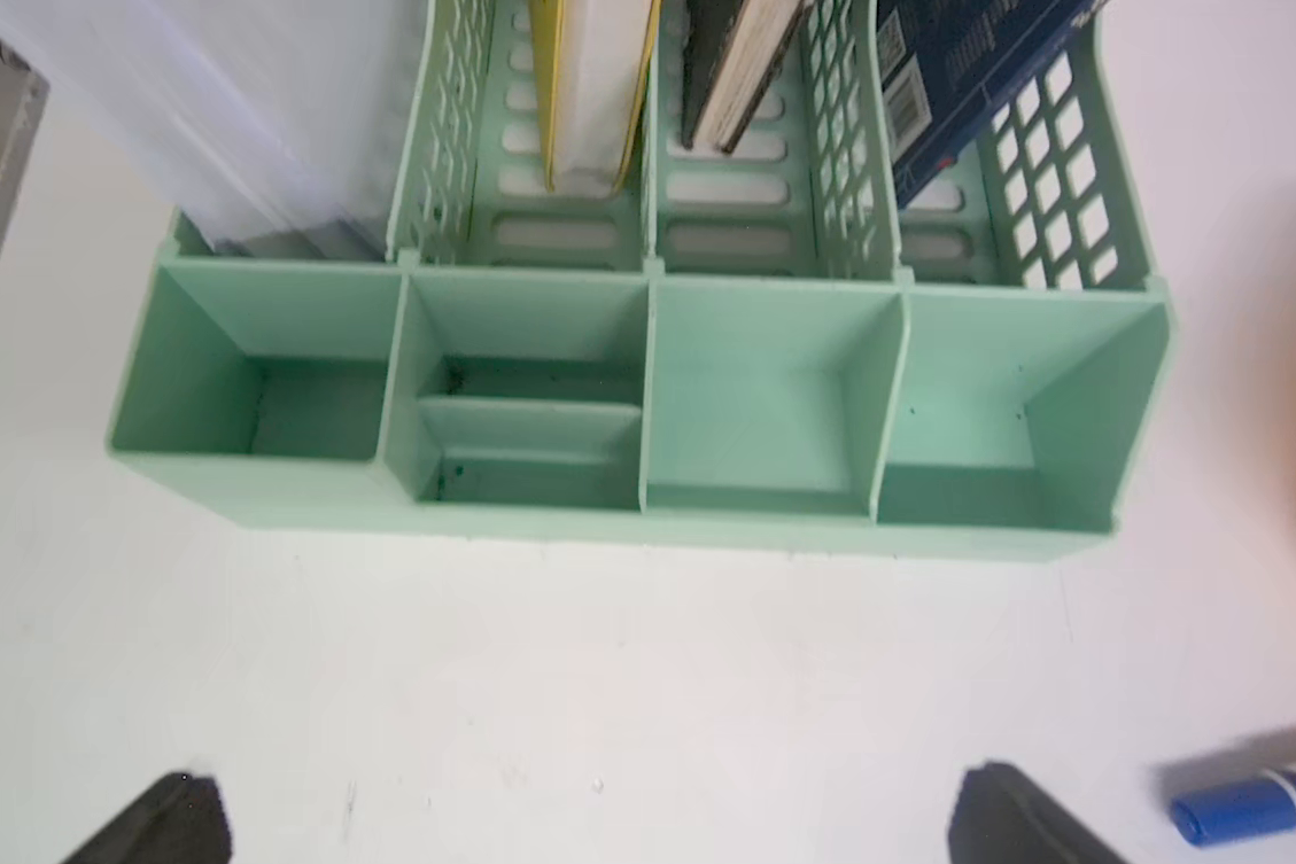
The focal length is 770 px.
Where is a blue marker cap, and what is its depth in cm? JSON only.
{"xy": [1250, 809], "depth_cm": 25.7}
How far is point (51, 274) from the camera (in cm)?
35.4
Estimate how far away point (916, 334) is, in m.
0.265
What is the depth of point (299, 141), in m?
0.270
